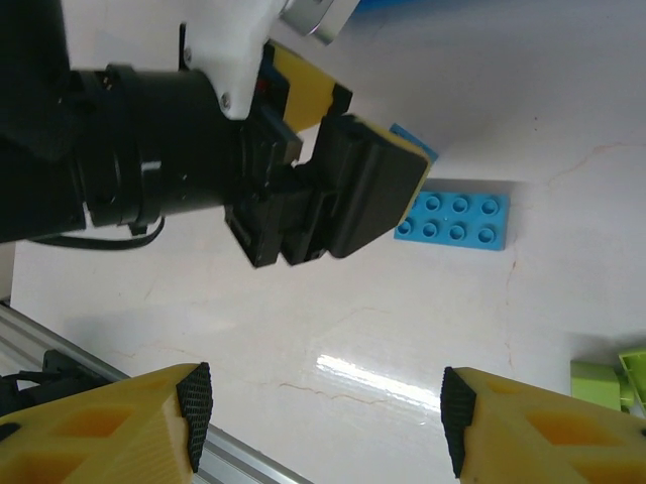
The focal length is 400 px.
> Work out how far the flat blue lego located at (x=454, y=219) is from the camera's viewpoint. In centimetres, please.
23.3cm
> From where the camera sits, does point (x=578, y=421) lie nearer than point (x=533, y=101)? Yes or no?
Yes
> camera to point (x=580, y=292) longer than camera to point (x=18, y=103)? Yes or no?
Yes
